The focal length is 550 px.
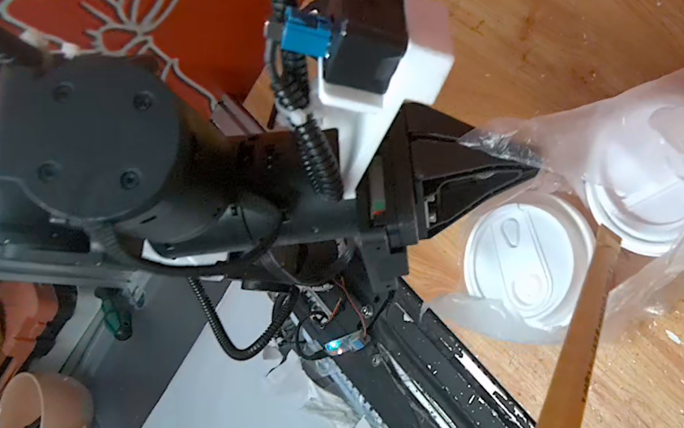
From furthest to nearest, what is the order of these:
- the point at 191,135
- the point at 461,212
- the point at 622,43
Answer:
the point at 622,43 → the point at 461,212 → the point at 191,135

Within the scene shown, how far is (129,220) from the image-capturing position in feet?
0.785

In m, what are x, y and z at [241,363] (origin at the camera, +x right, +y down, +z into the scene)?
(-0.114, 0.174, 0.736)

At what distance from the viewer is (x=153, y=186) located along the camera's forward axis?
232 millimetres

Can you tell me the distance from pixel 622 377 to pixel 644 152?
0.805 ft

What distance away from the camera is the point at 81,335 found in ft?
3.080

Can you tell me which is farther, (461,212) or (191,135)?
(461,212)

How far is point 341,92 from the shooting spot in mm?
238

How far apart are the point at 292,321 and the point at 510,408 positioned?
294 millimetres

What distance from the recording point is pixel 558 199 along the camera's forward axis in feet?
1.033

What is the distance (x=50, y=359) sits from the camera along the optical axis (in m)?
0.955

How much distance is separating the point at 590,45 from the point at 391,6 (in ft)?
1.172

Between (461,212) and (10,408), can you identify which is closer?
(461,212)

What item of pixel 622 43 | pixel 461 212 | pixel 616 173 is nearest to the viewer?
pixel 616 173

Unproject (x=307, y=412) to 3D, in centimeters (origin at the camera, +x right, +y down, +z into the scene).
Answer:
(-3.2, 21.1, 65.1)

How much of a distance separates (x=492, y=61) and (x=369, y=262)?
379 mm

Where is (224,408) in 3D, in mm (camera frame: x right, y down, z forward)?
(-134, 227, 741)

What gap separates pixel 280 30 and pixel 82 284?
764 mm

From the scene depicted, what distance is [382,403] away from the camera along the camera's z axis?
58.7 centimetres

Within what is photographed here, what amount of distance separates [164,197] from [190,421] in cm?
61.1

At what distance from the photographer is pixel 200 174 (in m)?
0.258

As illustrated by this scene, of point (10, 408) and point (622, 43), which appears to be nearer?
point (622, 43)

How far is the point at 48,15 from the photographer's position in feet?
2.316
